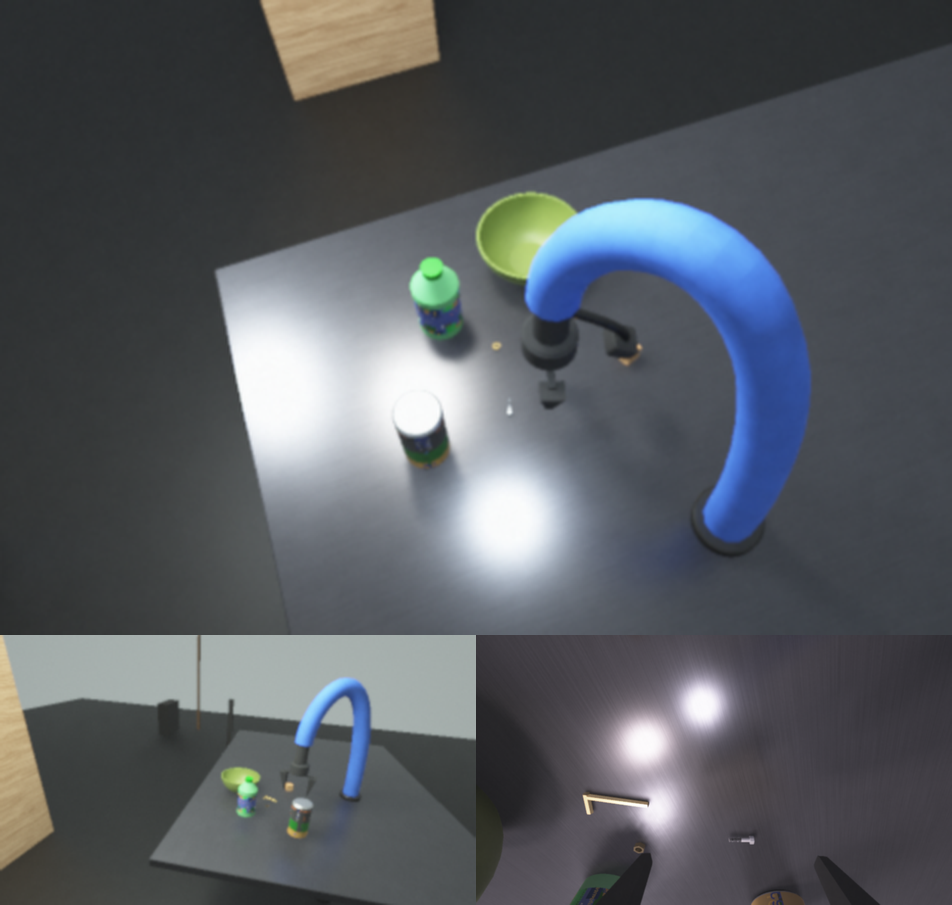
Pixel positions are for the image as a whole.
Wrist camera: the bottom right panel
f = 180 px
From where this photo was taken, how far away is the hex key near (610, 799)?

~15.0 cm.

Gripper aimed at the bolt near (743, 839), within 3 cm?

No.

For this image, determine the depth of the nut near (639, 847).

~18.4 cm.

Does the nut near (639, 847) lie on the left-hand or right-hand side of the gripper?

Left.

